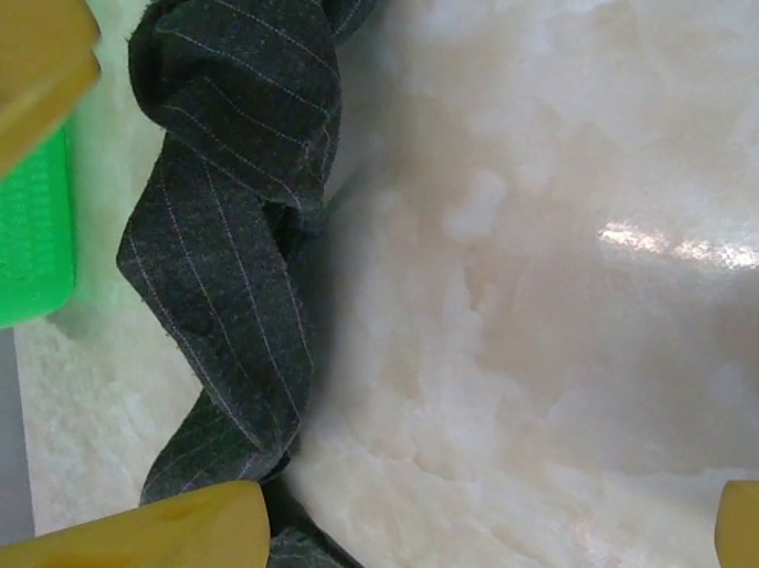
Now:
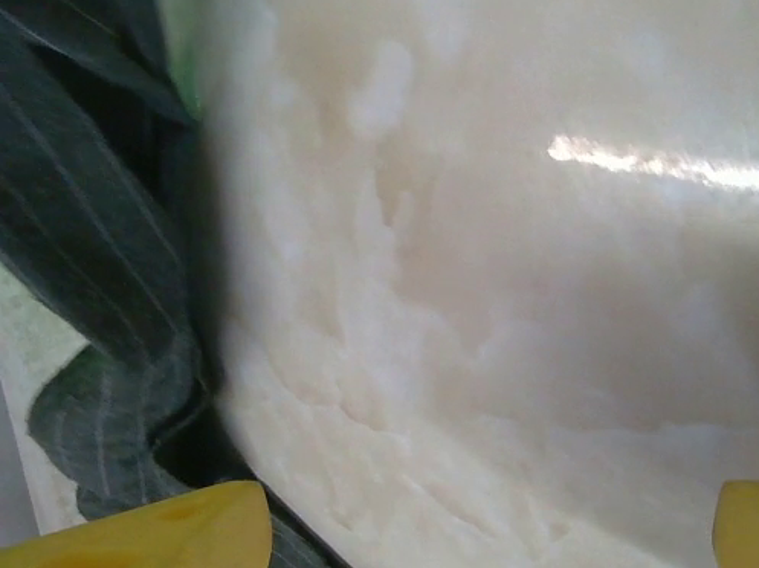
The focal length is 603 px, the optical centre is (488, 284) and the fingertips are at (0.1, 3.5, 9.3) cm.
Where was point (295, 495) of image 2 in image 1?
[357, 542]
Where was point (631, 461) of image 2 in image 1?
[677, 500]
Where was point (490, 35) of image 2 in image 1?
[571, 173]
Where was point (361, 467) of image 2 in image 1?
[429, 514]
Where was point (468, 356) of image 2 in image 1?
[539, 416]
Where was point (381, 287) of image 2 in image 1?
[462, 359]
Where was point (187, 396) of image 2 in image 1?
[276, 461]
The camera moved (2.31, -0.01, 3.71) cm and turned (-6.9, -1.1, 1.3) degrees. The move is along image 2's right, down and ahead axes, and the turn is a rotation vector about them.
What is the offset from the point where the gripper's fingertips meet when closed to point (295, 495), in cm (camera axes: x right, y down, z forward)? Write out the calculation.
Same point in image 1: (357, 542)
Lens distortion: small
Without the rotation = (357, 542) rotated by (6.9, 1.1, -1.3) degrees = (379, 462)
Parallax in x = 379 − 295 = 84 px
Pixels from centre = 379 − 488 = -109 px
Depth = (focal length × move right − pixels from centre × move ahead) ÷ parallax = (603 × 2.31 − (-109) × 3.71) ÷ 84 = (1392.93 − (-404.39)) ÷ 84 = 1797.32 ÷ 84 = 21.4 cm
Right of the camera = (x − centre x) × depth ÷ focal length = (295 − 488) × 21.4 ÷ 603 = -6.8 cm
Down from the camera = (y − centre y) × depth ÷ focal length = (495 − 284) × 21.4 ÷ 603 = 7.5 cm
From the fingertips = (right, down, depth) − fingertips = (-6.8, 7.5, 21.4) − (0.1, 3.5, 9.3) = (-6.9, 4.0, 12.1) cm
Between the fingers? no
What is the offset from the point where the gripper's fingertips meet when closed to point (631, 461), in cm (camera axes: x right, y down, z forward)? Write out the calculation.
Same point in image 1: (677, 500)
Lens distortion: small
Without the rotation = (677, 500) rotated by (6.9, 1.1, -1.3) degrees = (687, 418)
Parallax in x = 687 − 631 = 56 px
Pixels from centre = 687 − 488 = 199 px
Depth = (focal length × move right − pixels from centre × move ahead) ÷ parallax = (603 × 2.31 − 199 × 3.71) ÷ 56 = (1392.93 − 738.29) ÷ 56 = 654.64 ÷ 56 = 11.7 cm
Right of the camera = (x − centre x) × depth ÷ focal length = (631 − 488) × 11.7 ÷ 603 = 2.8 cm
Down from the camera = (y − centre y) × depth ÷ focal length = (461 − 284) × 11.7 ÷ 603 = 3.4 cm
From the fingertips = (right, down, depth) − fingertips = (2.8, 3.4, 11.7) − (0.1, 3.5, 9.3) = (2.7, -0.1, 2.4) cm
Between the fingers? no
